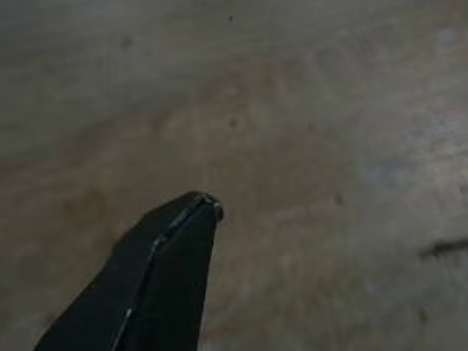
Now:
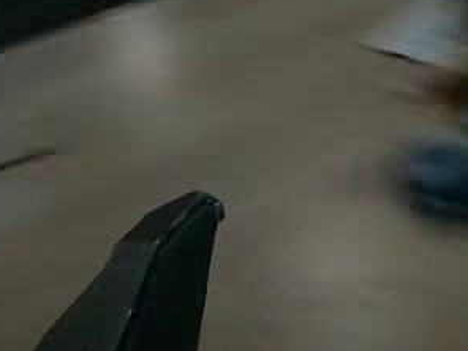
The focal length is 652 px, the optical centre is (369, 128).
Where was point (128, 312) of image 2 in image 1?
on the gripper
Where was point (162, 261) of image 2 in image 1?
on the gripper
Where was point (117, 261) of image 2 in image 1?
on the gripper
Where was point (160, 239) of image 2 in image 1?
on the gripper
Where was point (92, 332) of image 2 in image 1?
on the gripper
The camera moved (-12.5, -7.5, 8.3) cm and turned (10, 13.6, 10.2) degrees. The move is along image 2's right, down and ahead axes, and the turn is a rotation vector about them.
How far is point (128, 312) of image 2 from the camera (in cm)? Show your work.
In image 1: it moves with the camera, so can't triangulate
Estimated depth ≈ 7.2 cm
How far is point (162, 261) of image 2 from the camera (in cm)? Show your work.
In image 1: it moves with the camera, so can't triangulate
Estimated depth ≈ 8.2 cm
